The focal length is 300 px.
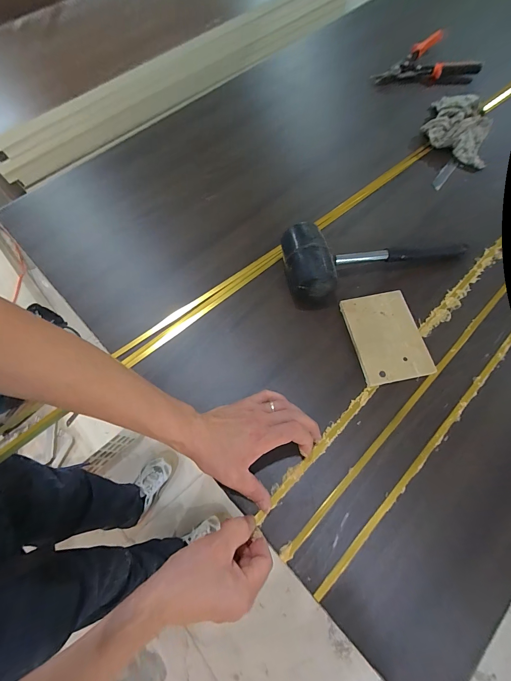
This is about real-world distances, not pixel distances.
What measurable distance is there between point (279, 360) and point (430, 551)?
289 mm

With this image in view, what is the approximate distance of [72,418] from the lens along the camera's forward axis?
105.9 centimetres

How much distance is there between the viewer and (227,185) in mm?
590

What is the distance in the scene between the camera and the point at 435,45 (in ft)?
2.50

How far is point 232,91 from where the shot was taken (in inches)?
28.88

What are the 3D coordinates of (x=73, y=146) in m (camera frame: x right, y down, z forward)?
(-0.777, -0.826, 1.279)

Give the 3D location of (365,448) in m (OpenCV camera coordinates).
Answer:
(0.144, 0.141, 0.393)

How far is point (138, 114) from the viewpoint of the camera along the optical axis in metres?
1.42

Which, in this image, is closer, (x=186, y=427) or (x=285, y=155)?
(x=186, y=427)

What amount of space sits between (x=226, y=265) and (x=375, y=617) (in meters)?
0.50

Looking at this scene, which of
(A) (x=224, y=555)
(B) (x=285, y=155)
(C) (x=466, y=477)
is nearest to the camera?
(A) (x=224, y=555)

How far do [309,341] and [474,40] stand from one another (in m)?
0.96

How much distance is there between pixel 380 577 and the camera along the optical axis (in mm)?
335

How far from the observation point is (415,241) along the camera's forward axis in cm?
51.1

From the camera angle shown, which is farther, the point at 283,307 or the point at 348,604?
the point at 283,307

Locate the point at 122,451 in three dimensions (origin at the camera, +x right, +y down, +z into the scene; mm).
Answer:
(-525, 439, 1185)

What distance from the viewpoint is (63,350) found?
275 millimetres

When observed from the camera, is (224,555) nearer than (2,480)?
Yes

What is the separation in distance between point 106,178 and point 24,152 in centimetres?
98.6

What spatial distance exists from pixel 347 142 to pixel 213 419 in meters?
0.64

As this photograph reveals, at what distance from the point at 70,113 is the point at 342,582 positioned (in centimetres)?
177.7

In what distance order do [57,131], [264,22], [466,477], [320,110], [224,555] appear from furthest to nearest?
[264,22] > [57,131] > [320,110] > [466,477] > [224,555]

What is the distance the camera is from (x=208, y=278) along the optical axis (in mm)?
510
